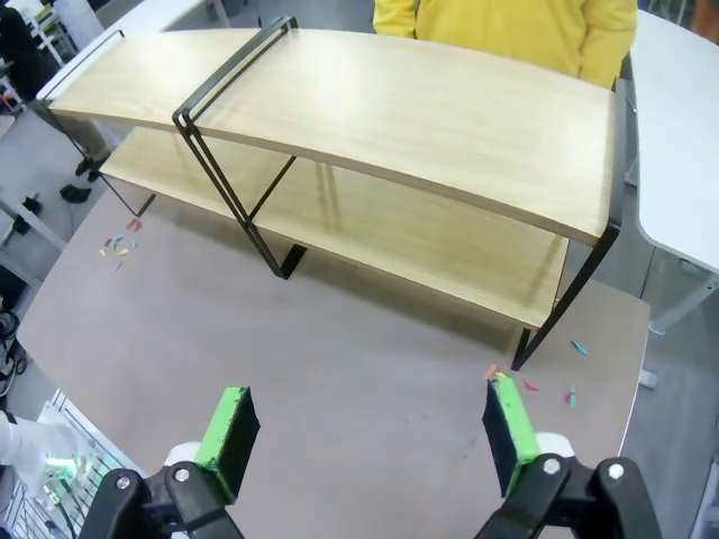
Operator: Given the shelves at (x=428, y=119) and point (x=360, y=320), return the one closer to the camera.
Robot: The shelves at (x=428, y=119).
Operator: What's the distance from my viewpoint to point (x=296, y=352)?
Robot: Approx. 61.4 centimeters.
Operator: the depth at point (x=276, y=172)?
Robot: Approx. 57.8 centimeters.
